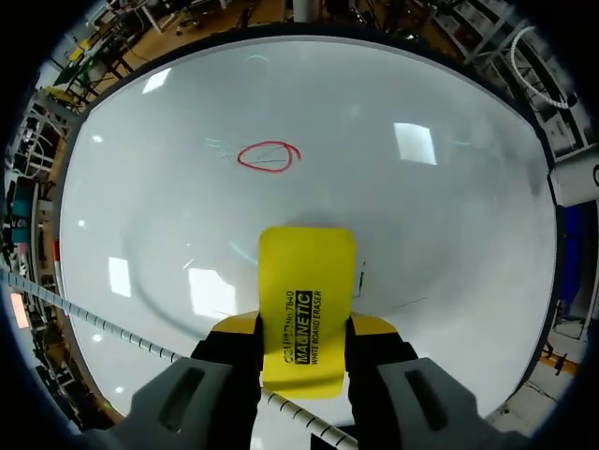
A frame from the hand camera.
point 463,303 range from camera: 0.119 m
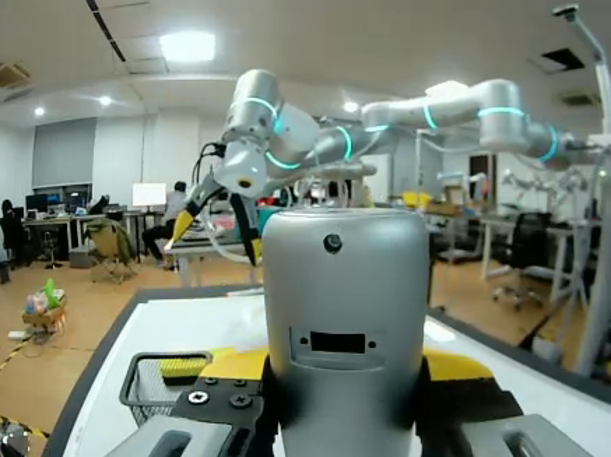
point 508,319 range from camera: 1.929 m
